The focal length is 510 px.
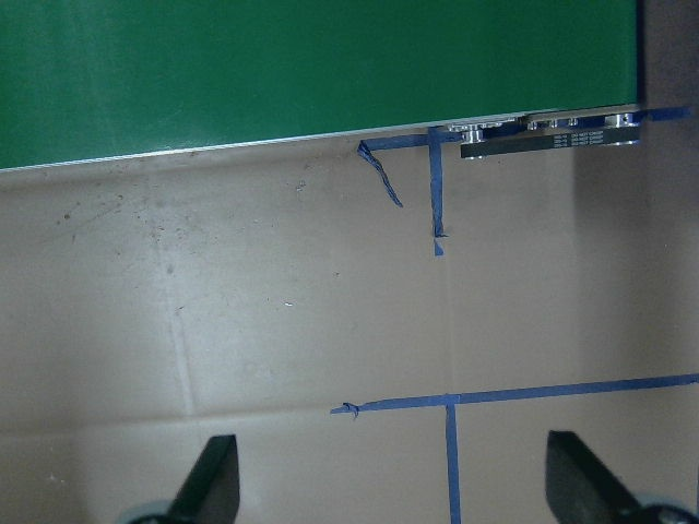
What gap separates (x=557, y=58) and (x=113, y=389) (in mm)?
474

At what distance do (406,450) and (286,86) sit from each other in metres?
0.346

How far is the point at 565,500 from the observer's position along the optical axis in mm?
133

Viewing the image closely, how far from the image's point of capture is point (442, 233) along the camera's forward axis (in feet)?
1.473

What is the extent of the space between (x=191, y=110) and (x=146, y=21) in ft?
0.222

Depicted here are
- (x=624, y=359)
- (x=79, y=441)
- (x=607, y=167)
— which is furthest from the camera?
(x=79, y=441)

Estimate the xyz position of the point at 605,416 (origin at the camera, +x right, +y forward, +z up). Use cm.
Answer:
(23.9, 47.7, -14.6)

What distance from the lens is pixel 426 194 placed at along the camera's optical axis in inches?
17.45

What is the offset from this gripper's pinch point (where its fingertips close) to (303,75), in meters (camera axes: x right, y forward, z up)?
(-0.046, 0.197, 0.189)

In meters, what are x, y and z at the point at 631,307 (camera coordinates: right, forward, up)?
(0.253, 0.457, -0.041)

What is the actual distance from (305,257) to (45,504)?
0.373 metres

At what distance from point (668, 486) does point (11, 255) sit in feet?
2.161

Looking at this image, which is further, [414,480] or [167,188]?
[414,480]

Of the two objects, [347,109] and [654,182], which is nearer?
[347,109]

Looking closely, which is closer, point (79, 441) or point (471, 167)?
point (471, 167)

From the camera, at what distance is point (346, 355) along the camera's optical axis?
0.473 m

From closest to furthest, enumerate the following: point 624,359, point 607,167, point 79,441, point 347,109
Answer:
point 347,109 → point 607,167 → point 624,359 → point 79,441

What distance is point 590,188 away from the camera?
438mm

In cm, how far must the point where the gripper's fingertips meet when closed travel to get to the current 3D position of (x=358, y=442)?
34.9

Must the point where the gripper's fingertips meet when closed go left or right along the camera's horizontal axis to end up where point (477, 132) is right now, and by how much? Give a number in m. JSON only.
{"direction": "right", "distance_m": 0.083}

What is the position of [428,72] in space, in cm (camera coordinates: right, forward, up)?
(5.4, 35.4, 13.2)

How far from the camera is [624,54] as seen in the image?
0.348m

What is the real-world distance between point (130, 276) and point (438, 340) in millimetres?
288

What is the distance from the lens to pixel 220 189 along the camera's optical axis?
44.7 centimetres

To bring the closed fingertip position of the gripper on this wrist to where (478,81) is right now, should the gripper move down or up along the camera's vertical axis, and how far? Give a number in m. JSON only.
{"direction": "up", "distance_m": 0.184}

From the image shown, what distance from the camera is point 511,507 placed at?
1.630 ft

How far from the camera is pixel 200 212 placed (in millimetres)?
451
